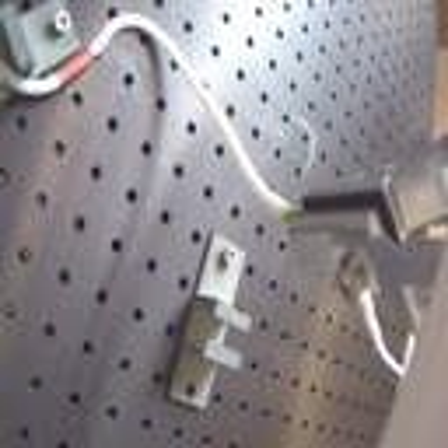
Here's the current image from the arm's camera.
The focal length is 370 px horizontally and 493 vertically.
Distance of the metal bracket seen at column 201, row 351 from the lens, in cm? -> Approximately 21.9 cm.
